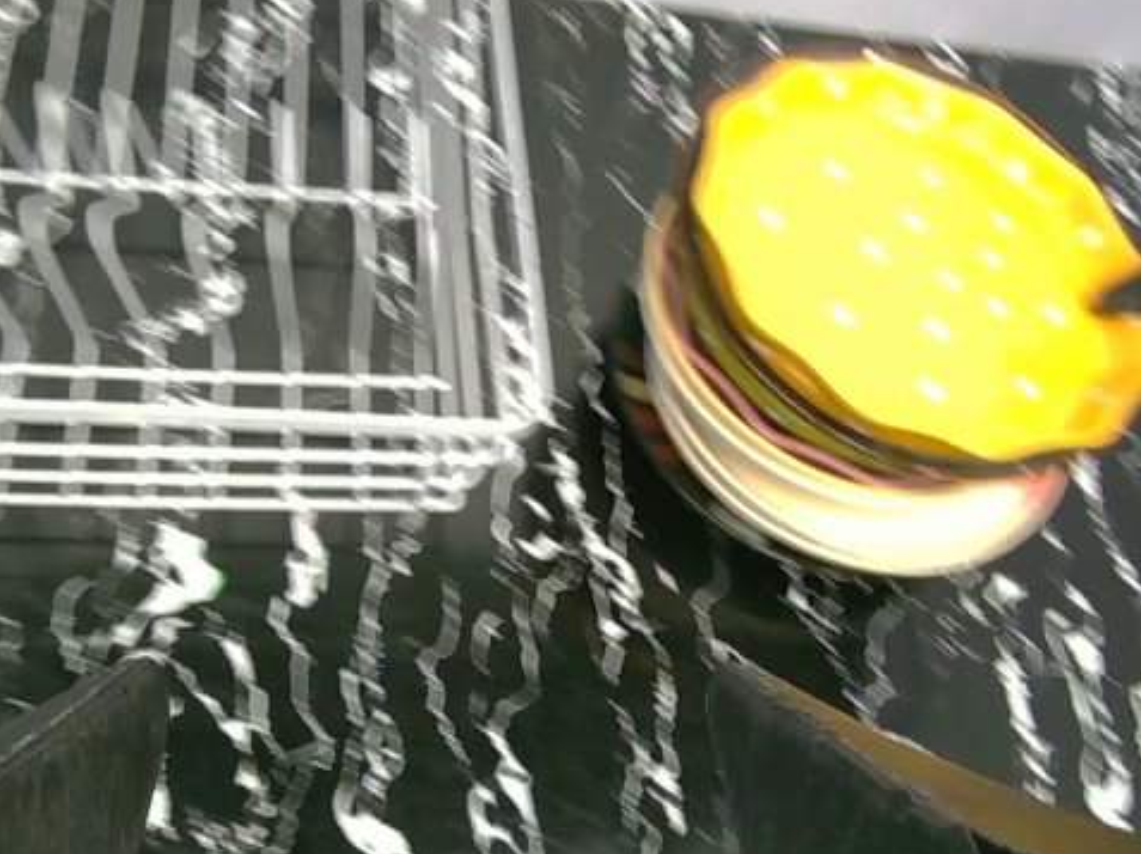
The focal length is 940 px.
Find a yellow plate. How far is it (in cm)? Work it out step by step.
Position in the image: (900, 235)
Endpoints: (728, 95), (1128, 422)
Span in the image = sqrt((1128 - 728)^2 + (422 - 95)^2) = 517 px
True span ≈ 20.0 cm
Depth = focal length * true span / span in the image = 940 * 20.0 / 517 = 36.4 cm
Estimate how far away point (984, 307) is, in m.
0.375
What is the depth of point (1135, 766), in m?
0.444
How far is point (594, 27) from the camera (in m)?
0.591
